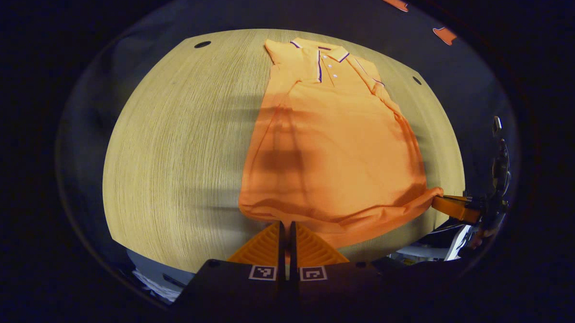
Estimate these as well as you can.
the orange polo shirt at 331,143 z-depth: 24.0cm
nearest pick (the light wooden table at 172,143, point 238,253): Point 238,253
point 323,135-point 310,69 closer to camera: Point 323,135
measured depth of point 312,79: 28.0cm
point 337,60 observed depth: 30.3cm
